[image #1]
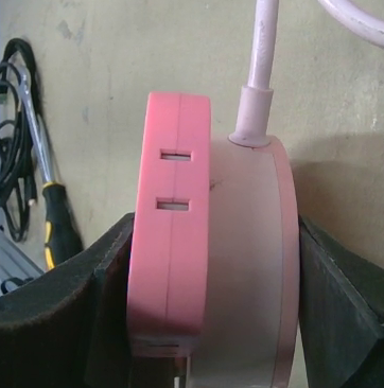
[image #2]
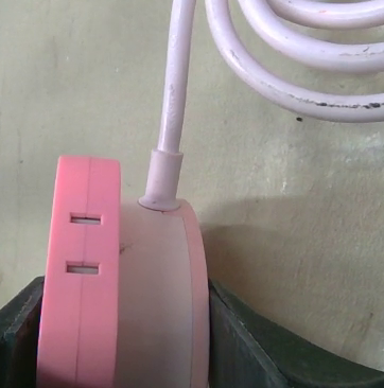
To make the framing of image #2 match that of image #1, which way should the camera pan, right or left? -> left
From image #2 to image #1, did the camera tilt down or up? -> down
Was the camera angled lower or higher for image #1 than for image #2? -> lower
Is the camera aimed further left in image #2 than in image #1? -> no
